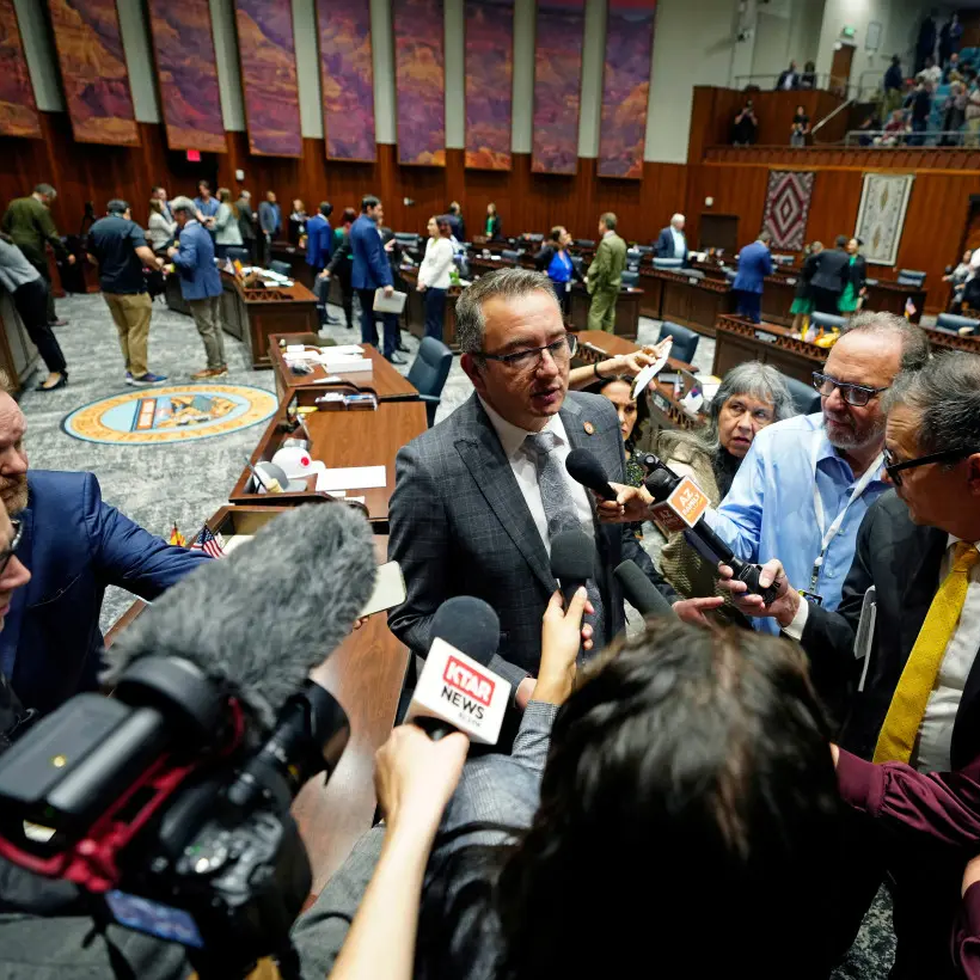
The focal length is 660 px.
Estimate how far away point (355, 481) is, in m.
3.125
